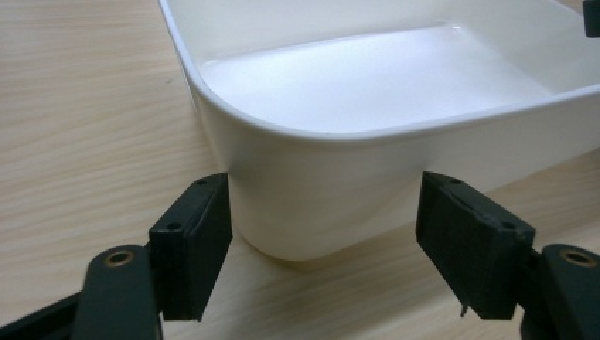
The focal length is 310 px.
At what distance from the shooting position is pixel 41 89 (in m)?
0.213

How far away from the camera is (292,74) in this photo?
0.237m

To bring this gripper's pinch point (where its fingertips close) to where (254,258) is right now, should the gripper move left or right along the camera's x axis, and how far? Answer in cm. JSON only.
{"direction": "left", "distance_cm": 3.2}

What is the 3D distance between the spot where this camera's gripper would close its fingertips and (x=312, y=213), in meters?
0.019

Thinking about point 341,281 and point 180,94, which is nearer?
point 341,281

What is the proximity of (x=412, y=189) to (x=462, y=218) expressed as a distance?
1.39 inches

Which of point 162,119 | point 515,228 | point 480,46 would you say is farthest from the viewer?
point 480,46

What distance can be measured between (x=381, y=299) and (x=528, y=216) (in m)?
0.106

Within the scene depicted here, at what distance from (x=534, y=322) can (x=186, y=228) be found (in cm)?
7.5

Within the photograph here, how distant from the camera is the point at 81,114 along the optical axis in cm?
20.2

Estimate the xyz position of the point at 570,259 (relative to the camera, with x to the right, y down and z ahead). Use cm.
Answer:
(5.5, 1.8, 6.2)

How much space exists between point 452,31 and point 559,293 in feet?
0.981

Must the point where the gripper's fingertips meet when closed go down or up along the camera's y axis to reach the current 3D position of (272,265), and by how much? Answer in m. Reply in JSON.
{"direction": "down", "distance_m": 0.039}

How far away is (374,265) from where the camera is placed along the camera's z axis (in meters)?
0.153

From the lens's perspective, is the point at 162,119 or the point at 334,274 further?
the point at 162,119

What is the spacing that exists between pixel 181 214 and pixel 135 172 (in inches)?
4.93

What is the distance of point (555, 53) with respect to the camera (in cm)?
23.6

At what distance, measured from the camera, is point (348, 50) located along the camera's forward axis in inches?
10.25

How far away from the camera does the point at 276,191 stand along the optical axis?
0.294 ft

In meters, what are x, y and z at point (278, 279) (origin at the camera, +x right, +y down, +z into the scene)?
(-0.011, 0.052, 0.146)

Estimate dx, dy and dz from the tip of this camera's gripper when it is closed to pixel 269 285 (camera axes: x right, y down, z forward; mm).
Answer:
(-24, 47, 31)

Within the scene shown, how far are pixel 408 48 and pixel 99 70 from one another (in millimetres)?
252

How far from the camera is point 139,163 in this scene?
182mm

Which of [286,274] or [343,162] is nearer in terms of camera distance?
[343,162]

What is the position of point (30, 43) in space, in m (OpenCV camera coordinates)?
(-0.214, -0.101, 0.242)

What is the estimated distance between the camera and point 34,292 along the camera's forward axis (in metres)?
0.135

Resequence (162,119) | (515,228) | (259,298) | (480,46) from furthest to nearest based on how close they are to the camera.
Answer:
(480,46) > (162,119) > (259,298) > (515,228)
